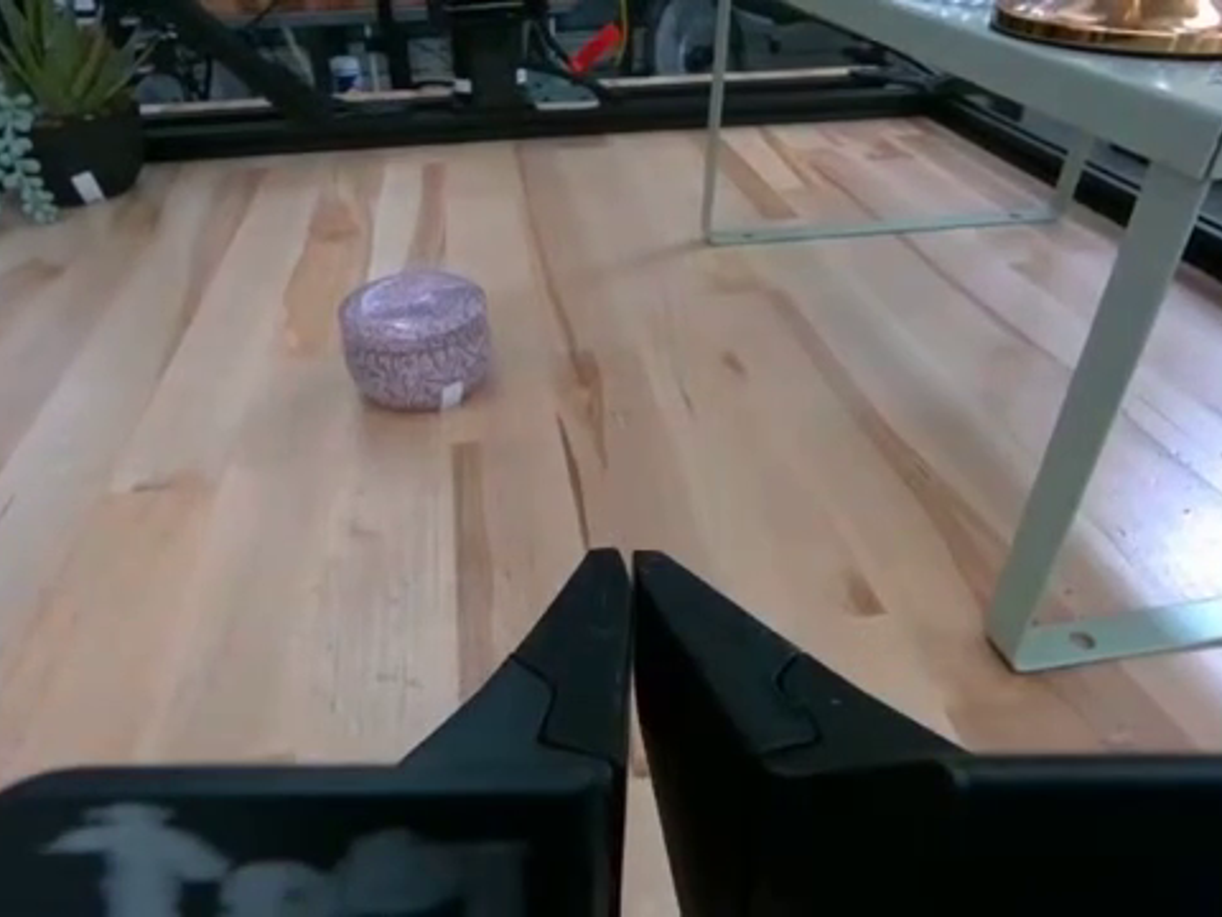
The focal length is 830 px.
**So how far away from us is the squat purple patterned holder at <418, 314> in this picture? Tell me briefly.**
The distance from the camera to the squat purple patterned holder at <418, 314> is 33.3 centimetres.

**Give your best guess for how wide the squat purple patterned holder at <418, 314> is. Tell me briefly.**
The true width of the squat purple patterned holder at <418, 314> is 5.7 centimetres.

